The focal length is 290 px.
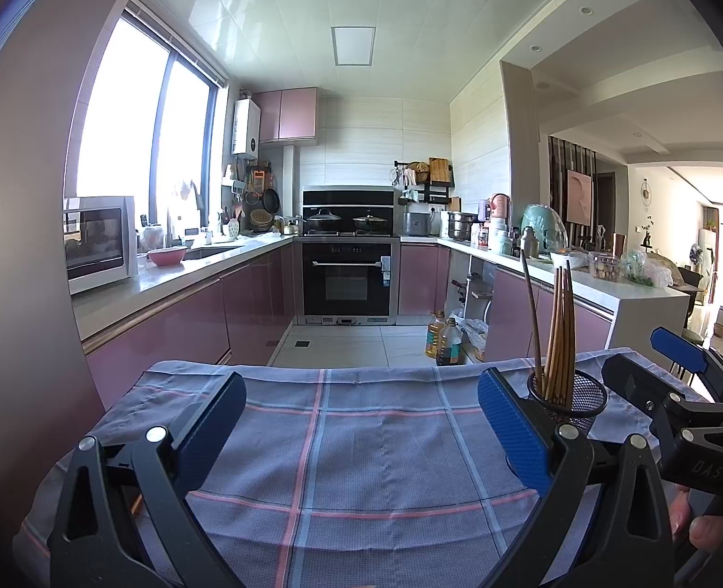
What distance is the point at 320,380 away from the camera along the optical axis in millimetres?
419

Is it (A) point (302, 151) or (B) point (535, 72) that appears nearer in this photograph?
(B) point (535, 72)

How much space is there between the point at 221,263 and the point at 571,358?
116.8cm

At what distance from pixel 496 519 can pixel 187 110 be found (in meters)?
2.544

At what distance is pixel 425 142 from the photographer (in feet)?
8.931

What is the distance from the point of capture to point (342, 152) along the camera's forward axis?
273.1 centimetres

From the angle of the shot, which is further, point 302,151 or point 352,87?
point 302,151

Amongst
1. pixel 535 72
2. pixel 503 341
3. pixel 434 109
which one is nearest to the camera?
pixel 503 341

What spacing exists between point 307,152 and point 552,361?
9.908ft

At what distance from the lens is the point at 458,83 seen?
205.9 centimetres

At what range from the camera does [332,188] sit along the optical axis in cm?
271.2

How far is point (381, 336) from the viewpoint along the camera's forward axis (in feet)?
7.824

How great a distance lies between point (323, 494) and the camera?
226 millimetres

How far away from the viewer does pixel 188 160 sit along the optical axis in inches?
68.85

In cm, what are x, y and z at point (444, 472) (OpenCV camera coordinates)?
(8.5, 18.3, 24.6)

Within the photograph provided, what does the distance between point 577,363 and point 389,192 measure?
2578 millimetres

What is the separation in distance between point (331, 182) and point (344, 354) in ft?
5.758

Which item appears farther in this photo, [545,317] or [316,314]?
[316,314]

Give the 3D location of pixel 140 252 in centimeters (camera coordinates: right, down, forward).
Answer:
(-112.0, -20.5, 113.8)

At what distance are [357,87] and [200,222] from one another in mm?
1969

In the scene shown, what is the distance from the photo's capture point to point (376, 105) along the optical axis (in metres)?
2.598

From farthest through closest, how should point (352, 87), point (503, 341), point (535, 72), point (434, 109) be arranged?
point (434, 109)
point (352, 87)
point (535, 72)
point (503, 341)

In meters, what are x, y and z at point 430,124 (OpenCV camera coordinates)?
(0.742, -1.816, 2.669)
